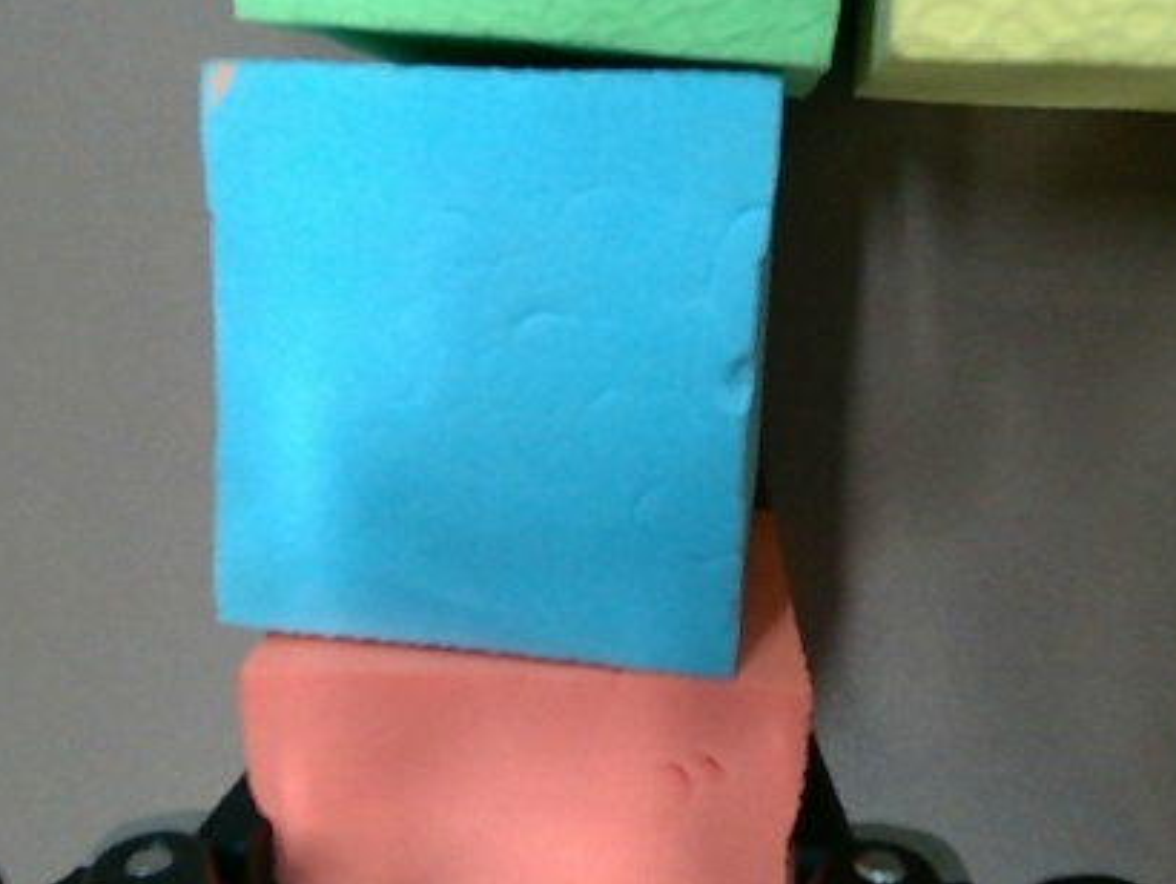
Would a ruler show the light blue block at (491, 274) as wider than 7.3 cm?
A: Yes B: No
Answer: B: No
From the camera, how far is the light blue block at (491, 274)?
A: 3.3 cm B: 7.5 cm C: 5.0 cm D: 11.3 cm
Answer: D: 11.3 cm
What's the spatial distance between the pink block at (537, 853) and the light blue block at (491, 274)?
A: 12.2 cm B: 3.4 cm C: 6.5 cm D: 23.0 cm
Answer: C: 6.5 cm
